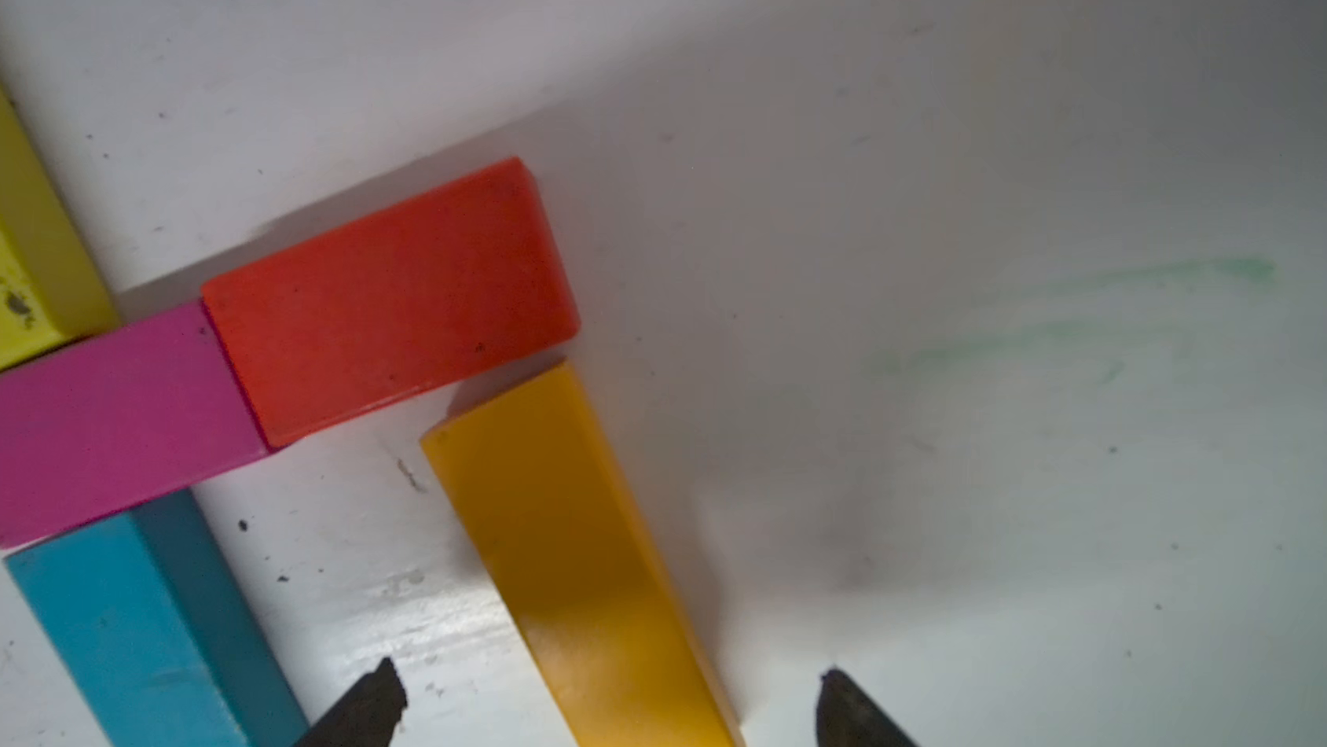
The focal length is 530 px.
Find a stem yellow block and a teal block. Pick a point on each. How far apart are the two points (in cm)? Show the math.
Stem yellow block: pixel (523, 459), depth ≈ 9.3 cm
Teal block: pixel (130, 590), depth ≈ 10.1 cm
Difference in the image plane ≈ 8.1 cm
Depth difference = 10.1 − 9.3 = 0.8 cm
Distance = √(difference in the image plane² + depth difference²) = √(8.1² + 0.8²) = 8.1 cm
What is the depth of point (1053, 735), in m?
0.117
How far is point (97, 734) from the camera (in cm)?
12.5
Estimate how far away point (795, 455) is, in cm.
10.6
